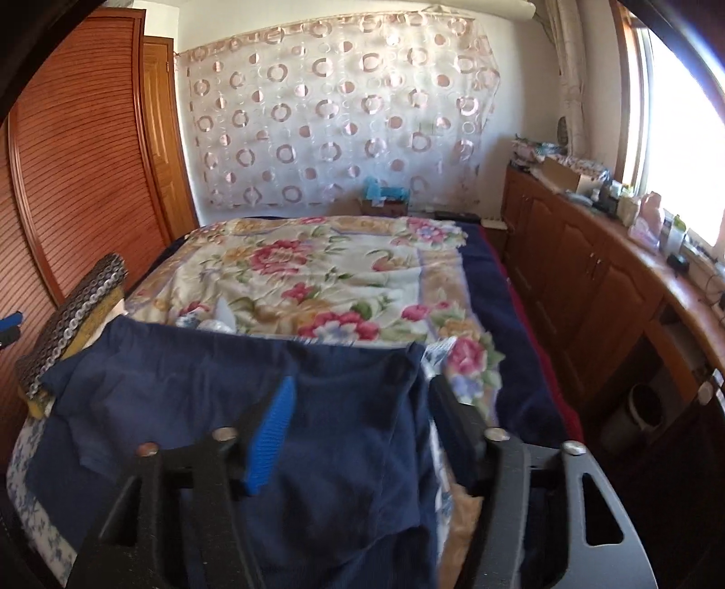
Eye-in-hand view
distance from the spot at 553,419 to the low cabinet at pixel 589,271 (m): 0.92
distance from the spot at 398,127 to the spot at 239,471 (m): 2.04
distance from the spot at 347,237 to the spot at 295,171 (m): 1.04
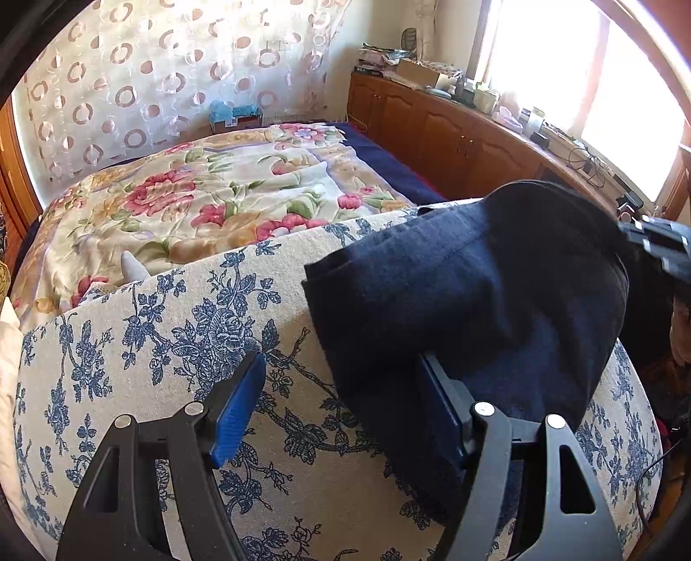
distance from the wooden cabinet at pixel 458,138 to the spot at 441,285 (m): 1.40
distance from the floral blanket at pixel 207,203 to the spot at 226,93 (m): 1.29
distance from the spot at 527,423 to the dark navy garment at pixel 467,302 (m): 0.06
